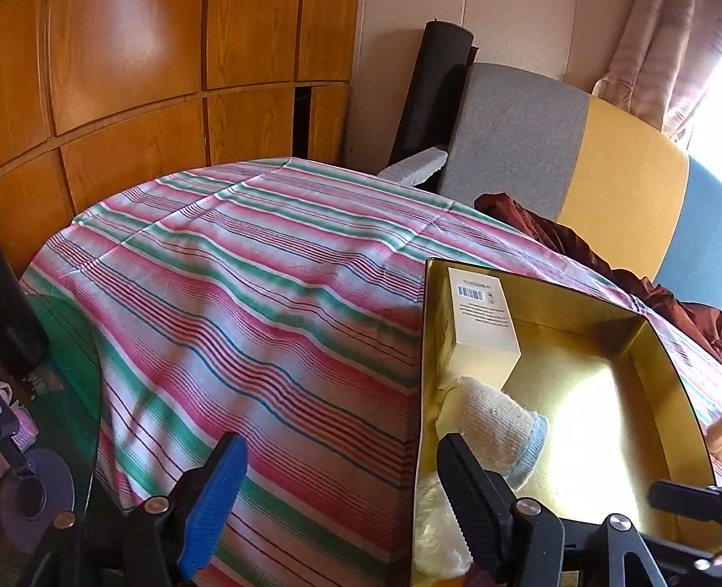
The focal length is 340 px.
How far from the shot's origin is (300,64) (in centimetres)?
92.2

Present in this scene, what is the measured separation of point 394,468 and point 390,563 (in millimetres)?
63

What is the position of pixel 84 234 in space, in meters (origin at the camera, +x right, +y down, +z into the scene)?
(-0.434, -0.116, 0.407)

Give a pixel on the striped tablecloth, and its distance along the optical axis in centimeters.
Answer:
[244, 302], 30.2 centimeters

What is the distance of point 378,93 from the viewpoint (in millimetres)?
1220

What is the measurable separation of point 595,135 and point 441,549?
1082 mm

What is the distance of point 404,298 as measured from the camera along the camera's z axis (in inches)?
13.21

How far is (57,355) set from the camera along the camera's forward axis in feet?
0.742

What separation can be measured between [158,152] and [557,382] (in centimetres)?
83.2

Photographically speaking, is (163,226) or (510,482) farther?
(163,226)

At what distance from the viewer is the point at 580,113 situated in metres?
0.751

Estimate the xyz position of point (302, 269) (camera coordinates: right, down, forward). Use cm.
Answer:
(-6.2, -2.6, 35.8)

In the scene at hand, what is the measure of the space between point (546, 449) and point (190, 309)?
1.069 ft

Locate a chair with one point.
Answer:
(593, 164)

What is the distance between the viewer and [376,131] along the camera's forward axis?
51.23 inches

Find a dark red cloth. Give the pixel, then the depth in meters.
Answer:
[565,236], 0.565 meters

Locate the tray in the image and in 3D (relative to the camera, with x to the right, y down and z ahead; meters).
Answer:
[606, 402], at (0.238, 0.092, 0.252)

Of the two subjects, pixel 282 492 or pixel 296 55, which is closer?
pixel 282 492

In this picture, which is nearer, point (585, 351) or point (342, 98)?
point (585, 351)

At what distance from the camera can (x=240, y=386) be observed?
9.02 inches

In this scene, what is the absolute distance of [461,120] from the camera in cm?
92.5
